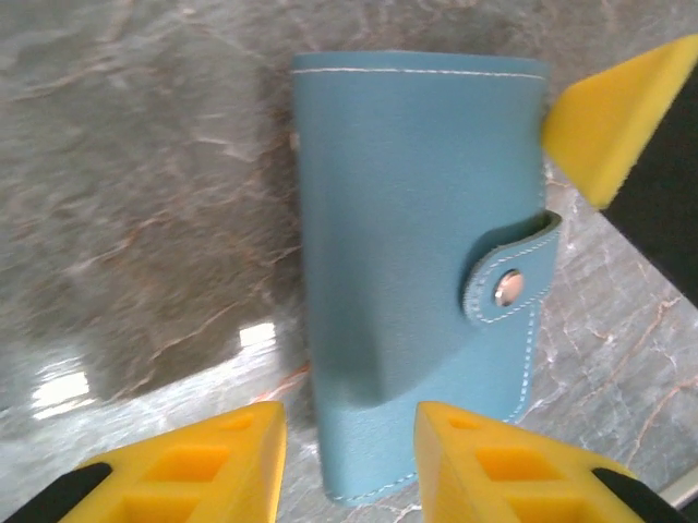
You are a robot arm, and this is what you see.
distance from camera to the point at [421, 90]:
83 mm
the card holder near [404, 218] distance to camera:
87 mm
depth at the point at [543, 38]:
117 mm
true distance the point at [433, 421] to the card holder near [404, 218]:
39 mm
the point at [543, 131] z distance from camera:
112 mm
